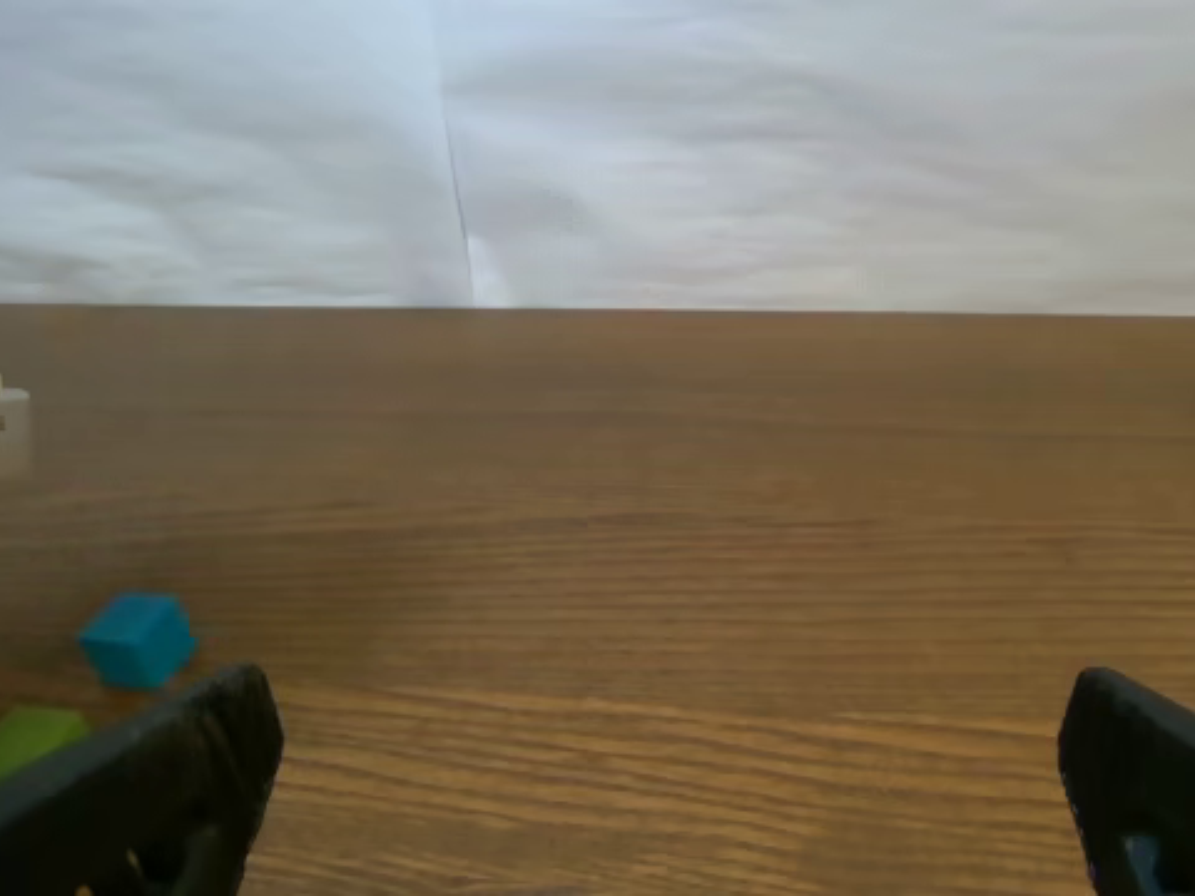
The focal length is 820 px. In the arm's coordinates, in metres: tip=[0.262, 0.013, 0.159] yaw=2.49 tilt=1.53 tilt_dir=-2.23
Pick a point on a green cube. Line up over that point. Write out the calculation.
Green cube: at (21, 742)
Spot straight below the gripper: below the image
Gap right in the image: about -0.227 m
Gap up in the image: about 0.115 m
Image right, in the arm's axes = (cos(yaw), sin(yaw)) = (cos(2.49), sin(2.49)) = (-0.795, 0.606)
Image up, in the arm's axes = (-sin(yaw), cos(yaw)) = (-0.606, -0.795)
Move = gap right * image right + gap up * image up = -0.227 * (-0.795, 0.606) + 0.115 * (-0.606, -0.795) = (0.111, -0.229) m
Goal = tip + move = (0.262, 0.013) + (0.111, -0.229) = (0.373, -0.216) m
Distance to move = sqrt(0.111^2 + (-0.229)^2) = 0.254 m
Lined up to begin with (within 0.02 m)? 0.254 >= 0.02, so no
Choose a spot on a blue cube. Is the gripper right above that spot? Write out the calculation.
Blue cube: at (135, 638)
Spot straight below the gripper: below the image
Gap right in the image: about -0.217 m
Gap up in the image: about 0.165 m
Image right, in the arm's axes = (cos(yaw), sin(yaw)) = (cos(2.49), sin(2.49)) = (-0.795, 0.606)
Image up, in the arm's axes = (-sin(yaw), cos(yaw)) = (-0.606, -0.795)
Move = gap right * image right + gap up * image up = -0.217 * (-0.795, 0.606) + 0.165 * (-0.606, -0.795) = (0.073, -0.263) m
Goal = tip + move = (0.262, 0.013) + (0.073, -0.263) = (0.335, -0.250) m
Distance to move = sqrt(0.073^2 + (-0.263)^2) = 0.273 m
Lined up (within 0.02 m)? 0.273 >= 0.02, so no
